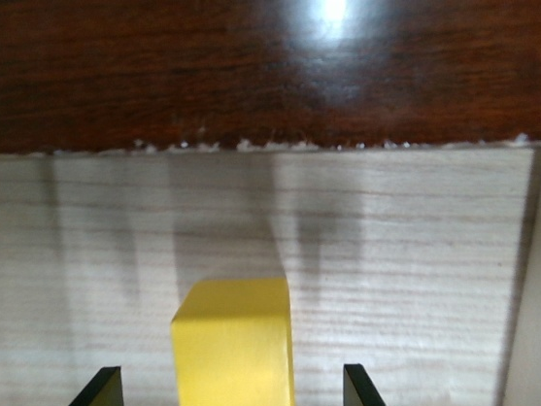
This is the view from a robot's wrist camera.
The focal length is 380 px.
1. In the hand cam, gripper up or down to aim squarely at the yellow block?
To be aimed dead at the yellow block, I should move in my camera view up.
